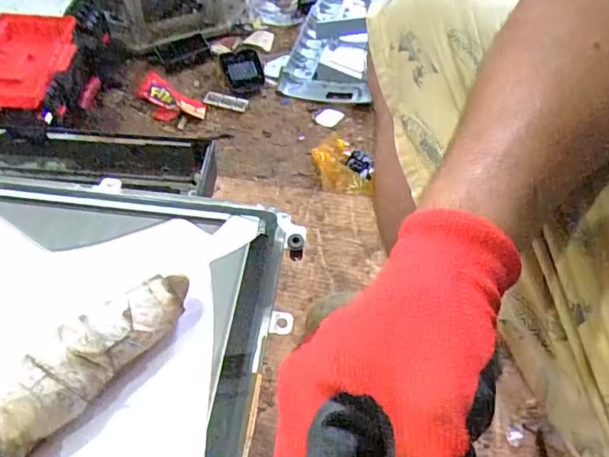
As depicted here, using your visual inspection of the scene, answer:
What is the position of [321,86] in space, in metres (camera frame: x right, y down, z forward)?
(0.033, -0.284, 1.021)

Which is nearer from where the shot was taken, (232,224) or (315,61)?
(232,224)

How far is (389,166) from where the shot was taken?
41.7 centimetres

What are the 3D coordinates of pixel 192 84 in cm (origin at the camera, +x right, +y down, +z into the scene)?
(-22.5, -29.1, 102.9)

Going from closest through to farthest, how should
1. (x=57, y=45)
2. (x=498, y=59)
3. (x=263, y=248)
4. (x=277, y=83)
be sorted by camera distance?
(x=498, y=59) < (x=263, y=248) < (x=57, y=45) < (x=277, y=83)

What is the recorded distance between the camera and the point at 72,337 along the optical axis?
0.28 meters

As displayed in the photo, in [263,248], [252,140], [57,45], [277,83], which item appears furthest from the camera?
[277,83]

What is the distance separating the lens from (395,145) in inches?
15.57

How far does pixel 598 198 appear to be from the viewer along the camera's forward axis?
1.033 ft

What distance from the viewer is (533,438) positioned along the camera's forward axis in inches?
24.40

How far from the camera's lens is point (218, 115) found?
98.4 cm

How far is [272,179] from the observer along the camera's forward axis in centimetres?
87.4

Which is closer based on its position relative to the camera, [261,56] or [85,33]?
[85,33]

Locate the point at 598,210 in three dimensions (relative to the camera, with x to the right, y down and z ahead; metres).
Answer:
(0.181, -0.011, 0.312)

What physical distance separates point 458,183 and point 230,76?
862 millimetres

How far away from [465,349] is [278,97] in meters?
0.88

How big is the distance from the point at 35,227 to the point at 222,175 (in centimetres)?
51.8

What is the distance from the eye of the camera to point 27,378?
261 mm

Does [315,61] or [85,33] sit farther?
[315,61]

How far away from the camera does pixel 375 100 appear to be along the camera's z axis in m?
0.42

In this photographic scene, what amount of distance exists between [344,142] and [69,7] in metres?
0.58

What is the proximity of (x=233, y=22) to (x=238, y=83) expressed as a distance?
0.19 metres

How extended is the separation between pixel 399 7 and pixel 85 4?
0.80m
